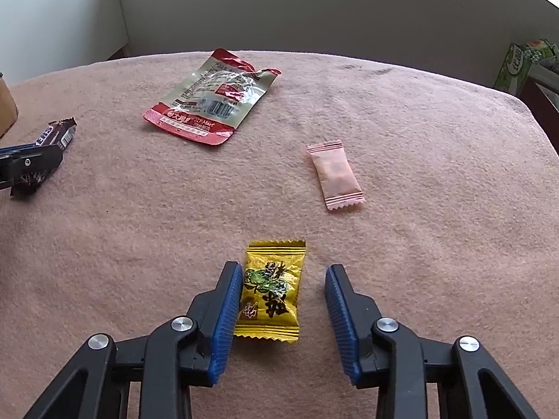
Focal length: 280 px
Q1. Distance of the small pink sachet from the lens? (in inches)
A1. Roughly 6.1in.

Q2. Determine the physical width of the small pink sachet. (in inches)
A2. Roughly 0.8in.

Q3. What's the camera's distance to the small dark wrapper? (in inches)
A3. Roughly 6.8in.

